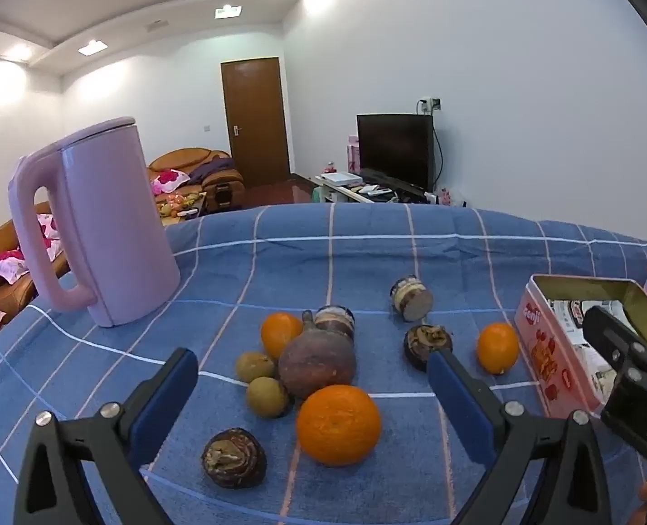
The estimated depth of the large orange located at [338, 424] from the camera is 12 centimeters.
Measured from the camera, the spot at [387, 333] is 23 centimeters away.
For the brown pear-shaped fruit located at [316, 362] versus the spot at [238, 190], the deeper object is the spot at [238, 190].
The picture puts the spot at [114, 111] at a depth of 273 centimeters.
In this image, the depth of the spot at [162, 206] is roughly 178 centimeters.
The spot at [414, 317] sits 24 centimeters from the camera.
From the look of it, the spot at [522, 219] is 28 centimeters from the camera.
